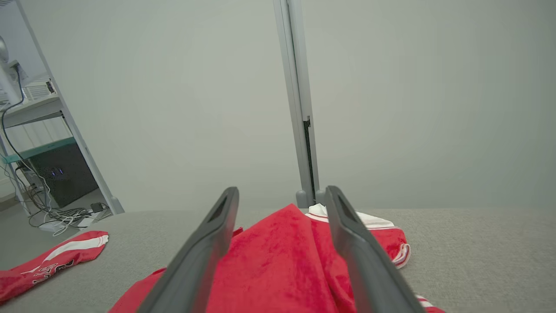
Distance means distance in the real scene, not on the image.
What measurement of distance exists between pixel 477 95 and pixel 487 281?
0.52 m

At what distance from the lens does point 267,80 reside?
0.65 metres

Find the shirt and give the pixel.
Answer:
(278, 260)

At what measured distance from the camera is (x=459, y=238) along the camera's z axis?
0.991ft

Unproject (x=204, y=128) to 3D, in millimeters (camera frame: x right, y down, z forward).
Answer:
(-266, -169, 778)

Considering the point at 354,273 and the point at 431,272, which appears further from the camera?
the point at 431,272

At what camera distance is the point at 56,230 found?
138.5 centimetres

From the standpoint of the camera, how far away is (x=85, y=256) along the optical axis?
0.39 metres

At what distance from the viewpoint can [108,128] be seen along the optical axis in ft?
2.94

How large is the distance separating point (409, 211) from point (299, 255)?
0.796ft

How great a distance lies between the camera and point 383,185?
0.69m

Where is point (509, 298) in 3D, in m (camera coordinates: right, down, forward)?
(0.242, 0.129, 0.208)

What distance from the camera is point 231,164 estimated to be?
2.673 feet

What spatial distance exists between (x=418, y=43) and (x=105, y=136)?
1.18 metres

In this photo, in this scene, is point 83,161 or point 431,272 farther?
point 83,161

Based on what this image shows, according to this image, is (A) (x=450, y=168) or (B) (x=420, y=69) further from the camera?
(A) (x=450, y=168)

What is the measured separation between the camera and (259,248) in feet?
0.98

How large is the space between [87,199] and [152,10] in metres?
1.93
